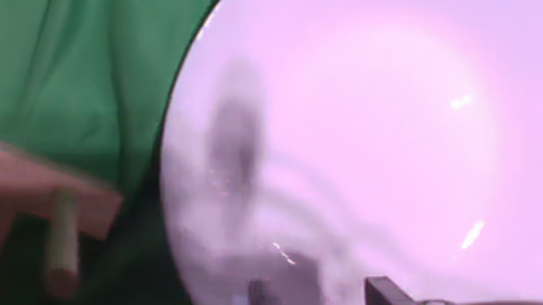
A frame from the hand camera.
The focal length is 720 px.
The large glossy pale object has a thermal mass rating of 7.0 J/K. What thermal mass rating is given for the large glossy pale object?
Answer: Its thermal mass rating is given as 7.0 J/K.
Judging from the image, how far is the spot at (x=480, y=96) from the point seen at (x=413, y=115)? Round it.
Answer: Looks like 3 cm.
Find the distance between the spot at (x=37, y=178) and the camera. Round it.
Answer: Looks like 26 cm.
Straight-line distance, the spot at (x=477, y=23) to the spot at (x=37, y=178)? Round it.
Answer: Just about 19 cm.
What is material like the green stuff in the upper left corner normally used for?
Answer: Fabric like that is normally used for covering things or making items such as clothes and curtains.
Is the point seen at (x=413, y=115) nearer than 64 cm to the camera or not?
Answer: Yes.
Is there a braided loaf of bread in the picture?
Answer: No, there isn't.
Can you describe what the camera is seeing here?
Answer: A large, shiny, pale pinkish-white surface with a curved edge fills most of the view, with bright glints and blurry dark reflections on it. Green fabric and a blurry brownish object are at the left, and some dark shapes show along the bottom edge.
